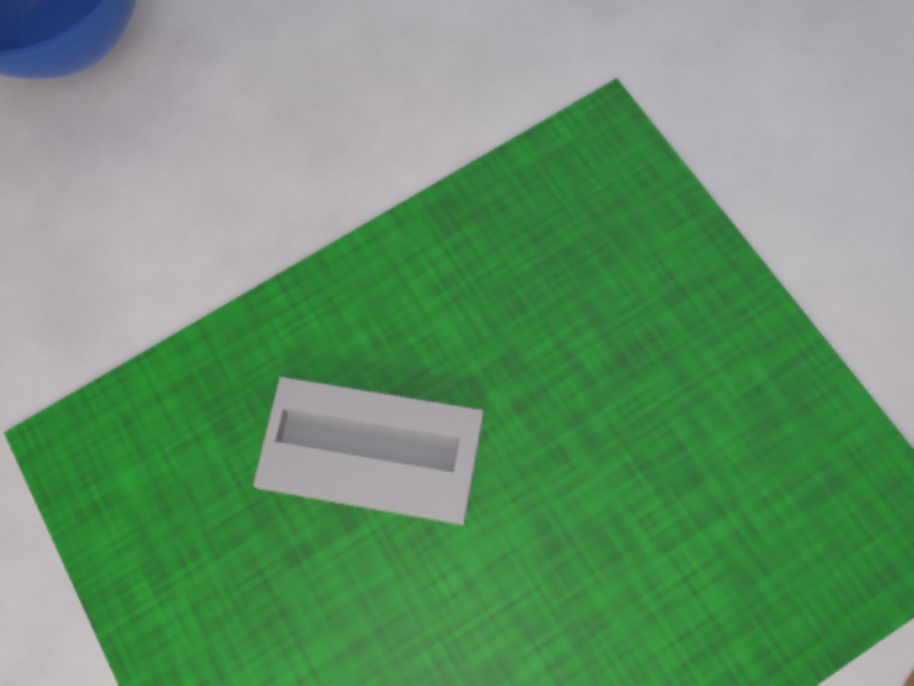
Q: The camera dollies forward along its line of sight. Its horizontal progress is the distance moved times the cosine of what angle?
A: Around 72°
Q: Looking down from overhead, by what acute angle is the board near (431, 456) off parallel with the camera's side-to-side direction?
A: Around 10°
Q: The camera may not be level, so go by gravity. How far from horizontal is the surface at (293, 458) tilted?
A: Around 0°
